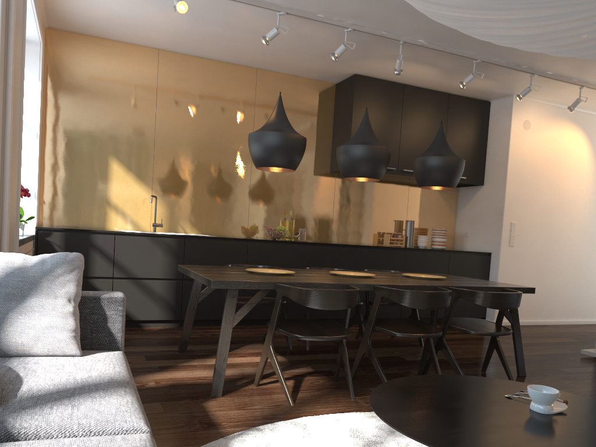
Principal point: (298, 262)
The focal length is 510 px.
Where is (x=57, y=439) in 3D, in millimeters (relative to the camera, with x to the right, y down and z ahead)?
(-607, 447, 1299)

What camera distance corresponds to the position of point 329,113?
6.15 metres

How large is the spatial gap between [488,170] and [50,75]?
16.6 ft

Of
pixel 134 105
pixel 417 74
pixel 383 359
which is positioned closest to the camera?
pixel 383 359

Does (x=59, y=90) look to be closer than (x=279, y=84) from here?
Yes

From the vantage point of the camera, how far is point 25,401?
1.49m

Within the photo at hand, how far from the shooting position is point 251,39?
492 centimetres

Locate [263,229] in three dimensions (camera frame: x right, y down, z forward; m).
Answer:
(-0.39, -0.38, 5.94)

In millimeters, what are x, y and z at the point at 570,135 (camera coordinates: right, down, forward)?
(3469, -1610, 6561)

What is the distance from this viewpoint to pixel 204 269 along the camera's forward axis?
3.65m

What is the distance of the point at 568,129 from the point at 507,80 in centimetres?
149

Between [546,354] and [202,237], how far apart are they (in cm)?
341

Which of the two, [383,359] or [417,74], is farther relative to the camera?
[417,74]

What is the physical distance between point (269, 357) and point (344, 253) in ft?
8.68

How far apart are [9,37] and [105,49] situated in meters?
2.89

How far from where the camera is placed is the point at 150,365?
3547mm

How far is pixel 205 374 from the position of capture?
3421 mm

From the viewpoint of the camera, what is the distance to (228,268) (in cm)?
391

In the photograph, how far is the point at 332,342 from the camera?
4.70m

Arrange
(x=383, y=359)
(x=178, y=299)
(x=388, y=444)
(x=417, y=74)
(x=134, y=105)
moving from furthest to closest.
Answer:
(x=417, y=74), (x=134, y=105), (x=178, y=299), (x=383, y=359), (x=388, y=444)

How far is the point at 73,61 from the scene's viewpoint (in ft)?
16.5

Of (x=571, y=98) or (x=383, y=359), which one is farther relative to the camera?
(x=571, y=98)

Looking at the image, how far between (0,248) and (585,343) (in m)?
5.47
